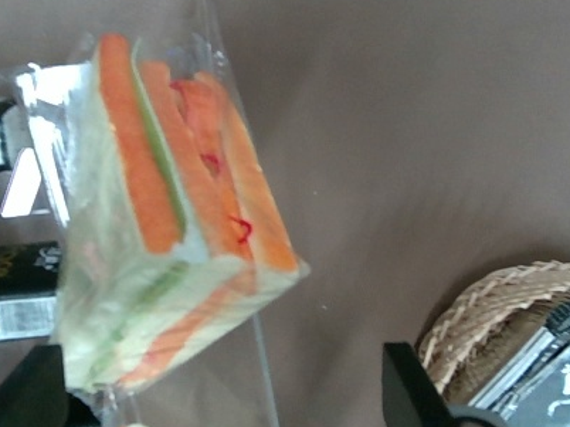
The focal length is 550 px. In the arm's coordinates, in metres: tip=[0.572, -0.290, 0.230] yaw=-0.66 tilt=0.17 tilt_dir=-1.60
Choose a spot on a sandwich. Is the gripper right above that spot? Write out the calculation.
Sandwich: at (179, 217)
Going straight down, the gripper lands at: (227, 325)
Gap right in the image ≈ -0.011 m
Gap up in the image ≈ 0.042 m
Image right, in the arm's axes = (cos(yaw), sin(yaw)) = (cos(-0.66), sin(-0.66)) = (0.790, -0.613)
Image up, in the arm's axes = (-sin(yaw), cos(yaw)) = (0.613, 0.790)
Move = gap right * image right + gap up * image up = -0.011 * (0.790, -0.613) + 0.042 * (0.613, 0.790) = (0.017, 0.040) m
New position = tip + move = (0.572, -0.290) + (0.017, 0.040) = (0.589, -0.250) m
Distance to move = sqrt(0.017^2 + 0.040^2) = 0.043 m
Lined up (within 0.02 m)? 0.043 >= 0.02, so no
